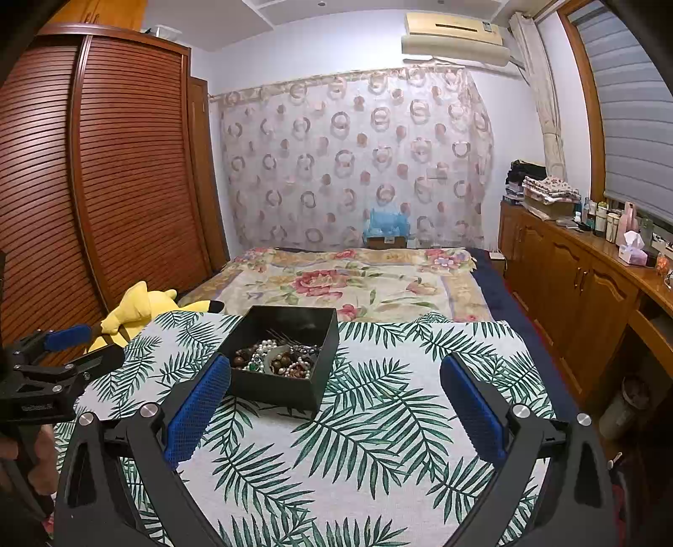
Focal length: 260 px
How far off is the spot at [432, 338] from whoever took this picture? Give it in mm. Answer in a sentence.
The range from the camera to the spot at [432, 338] is 349mm.
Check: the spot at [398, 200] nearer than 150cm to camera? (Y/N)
N
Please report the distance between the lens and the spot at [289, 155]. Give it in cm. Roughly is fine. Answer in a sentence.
The range from the camera to the spot at [289, 155] is 194cm.
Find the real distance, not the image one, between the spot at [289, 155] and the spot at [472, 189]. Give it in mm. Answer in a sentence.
Measured point to point, the spot at [289, 155] and the spot at [472, 189] are 1524mm apart.
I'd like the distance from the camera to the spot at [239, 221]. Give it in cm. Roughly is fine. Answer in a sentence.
The estimated depth of the spot at [239, 221] from the camera is 228cm.
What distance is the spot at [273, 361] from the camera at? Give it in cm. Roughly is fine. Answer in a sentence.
In this image, the depth of the spot at [273, 361] is roughly 32cm.
